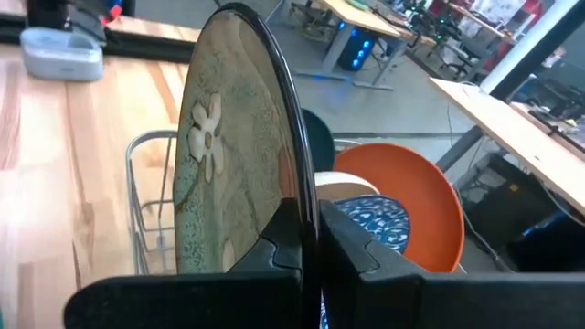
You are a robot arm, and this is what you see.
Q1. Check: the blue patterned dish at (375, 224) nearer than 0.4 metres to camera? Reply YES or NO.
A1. YES

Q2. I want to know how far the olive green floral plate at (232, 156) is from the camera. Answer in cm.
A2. 17.0 centimetres

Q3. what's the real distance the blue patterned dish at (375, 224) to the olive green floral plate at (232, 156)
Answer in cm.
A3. 16.6 centimetres

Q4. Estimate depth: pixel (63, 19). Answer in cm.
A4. 49.6 centimetres

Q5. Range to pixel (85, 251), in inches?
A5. 12.6 inches

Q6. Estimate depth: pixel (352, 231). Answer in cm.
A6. 7.8 centimetres

